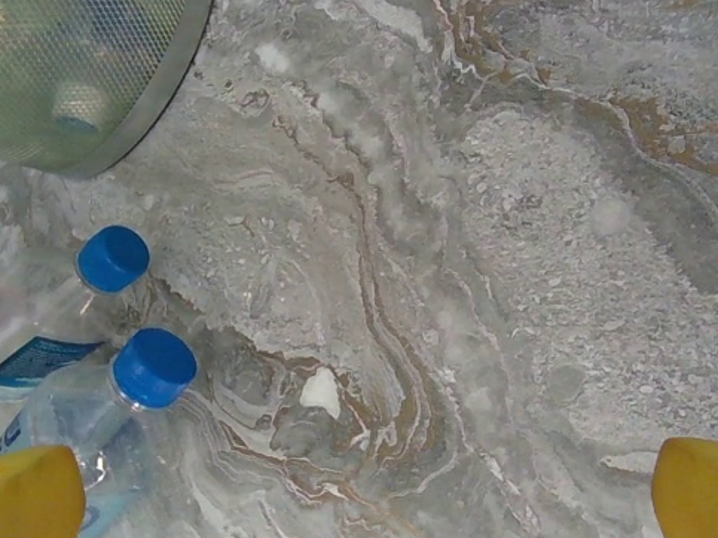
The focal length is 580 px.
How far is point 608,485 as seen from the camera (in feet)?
0.54

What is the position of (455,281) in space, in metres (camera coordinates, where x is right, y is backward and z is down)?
(0.035, -0.210, 0.004)

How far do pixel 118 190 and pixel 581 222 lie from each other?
11.51 inches

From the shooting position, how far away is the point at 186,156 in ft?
1.09

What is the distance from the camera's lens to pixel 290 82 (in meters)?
0.29

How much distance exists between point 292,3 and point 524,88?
0.16 meters

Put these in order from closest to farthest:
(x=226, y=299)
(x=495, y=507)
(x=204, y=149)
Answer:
1. (x=495, y=507)
2. (x=226, y=299)
3. (x=204, y=149)

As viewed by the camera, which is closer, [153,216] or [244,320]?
[244,320]

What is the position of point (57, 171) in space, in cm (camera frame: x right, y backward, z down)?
(-20.4, -39.1, -6.6)

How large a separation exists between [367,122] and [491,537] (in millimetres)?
169

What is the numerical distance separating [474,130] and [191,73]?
0.680 ft

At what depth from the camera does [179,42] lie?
13.46 inches

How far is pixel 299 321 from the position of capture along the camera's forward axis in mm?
251

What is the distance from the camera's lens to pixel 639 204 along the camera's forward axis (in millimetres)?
177

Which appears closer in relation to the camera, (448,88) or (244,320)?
(448,88)

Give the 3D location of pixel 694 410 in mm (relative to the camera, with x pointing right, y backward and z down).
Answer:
(91, -157, 39)

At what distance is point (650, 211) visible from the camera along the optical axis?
0.17 m

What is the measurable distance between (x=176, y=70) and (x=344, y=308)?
0.20m

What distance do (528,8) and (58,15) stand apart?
0.762 ft

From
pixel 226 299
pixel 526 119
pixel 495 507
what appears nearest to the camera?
pixel 495 507

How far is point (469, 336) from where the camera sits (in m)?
0.20

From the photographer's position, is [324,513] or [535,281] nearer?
[535,281]

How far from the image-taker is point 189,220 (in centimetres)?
31.6
